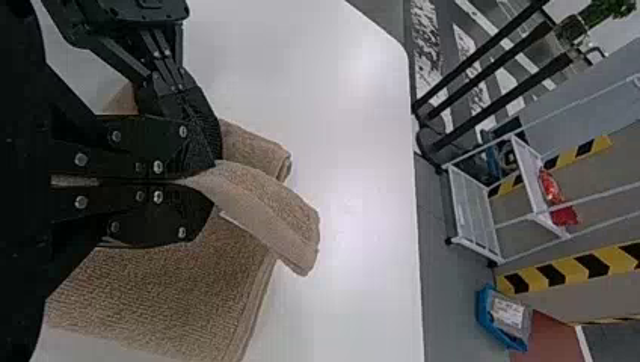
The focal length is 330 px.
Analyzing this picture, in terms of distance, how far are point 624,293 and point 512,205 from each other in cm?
67.3

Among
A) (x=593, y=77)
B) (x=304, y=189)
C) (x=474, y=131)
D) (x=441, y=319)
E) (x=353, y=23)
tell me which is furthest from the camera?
(x=474, y=131)

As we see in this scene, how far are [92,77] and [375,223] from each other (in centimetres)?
33.3

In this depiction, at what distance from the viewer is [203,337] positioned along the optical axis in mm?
245

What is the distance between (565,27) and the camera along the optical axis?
8.032 meters

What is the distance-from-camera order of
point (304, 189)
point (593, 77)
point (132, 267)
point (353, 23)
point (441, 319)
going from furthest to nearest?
point (593, 77) → point (441, 319) → point (353, 23) → point (304, 189) → point (132, 267)

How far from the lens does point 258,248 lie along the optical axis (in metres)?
0.289

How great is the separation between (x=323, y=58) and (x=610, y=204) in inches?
71.06

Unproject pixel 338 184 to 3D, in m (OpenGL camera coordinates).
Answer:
(0.017, -0.006, -0.402)

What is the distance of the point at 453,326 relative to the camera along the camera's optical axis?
1.597m

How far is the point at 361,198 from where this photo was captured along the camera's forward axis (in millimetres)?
411

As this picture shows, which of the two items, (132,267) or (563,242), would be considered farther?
(563,242)

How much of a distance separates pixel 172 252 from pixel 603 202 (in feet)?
6.703

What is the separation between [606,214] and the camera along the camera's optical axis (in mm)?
1587

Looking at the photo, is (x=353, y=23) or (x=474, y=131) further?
(x=474, y=131)

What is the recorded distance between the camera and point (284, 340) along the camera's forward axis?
0.280 m

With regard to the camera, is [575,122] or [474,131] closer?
[575,122]

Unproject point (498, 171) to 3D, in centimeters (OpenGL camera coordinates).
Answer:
(120.1, 5.8, -225.2)

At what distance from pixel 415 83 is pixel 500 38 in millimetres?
891

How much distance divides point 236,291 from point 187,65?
0.254 m

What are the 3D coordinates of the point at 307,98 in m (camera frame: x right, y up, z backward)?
(-0.024, 0.110, -0.447)

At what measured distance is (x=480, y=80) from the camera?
6.781 feet

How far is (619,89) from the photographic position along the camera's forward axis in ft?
5.760
